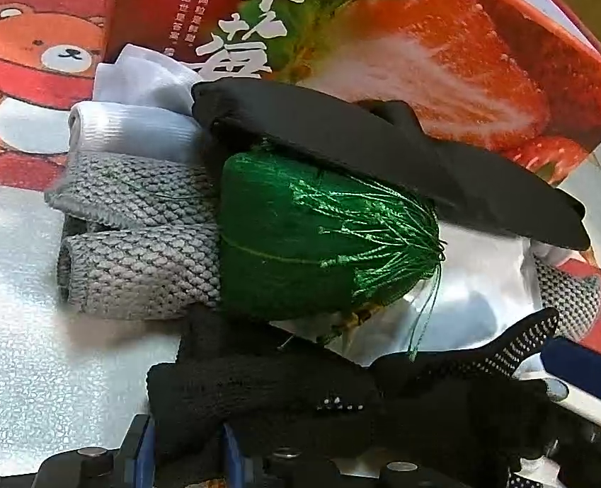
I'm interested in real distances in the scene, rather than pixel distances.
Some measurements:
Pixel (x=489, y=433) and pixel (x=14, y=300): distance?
about 0.161 meters
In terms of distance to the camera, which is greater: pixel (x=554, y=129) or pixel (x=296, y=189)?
pixel (x=554, y=129)
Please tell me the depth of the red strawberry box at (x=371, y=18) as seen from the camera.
about 0.213 meters
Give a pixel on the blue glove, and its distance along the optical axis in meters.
can't see any blue glove
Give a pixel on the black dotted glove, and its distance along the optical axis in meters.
(x=265, y=392), 0.142 meters
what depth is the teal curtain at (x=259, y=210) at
no teal curtain in view
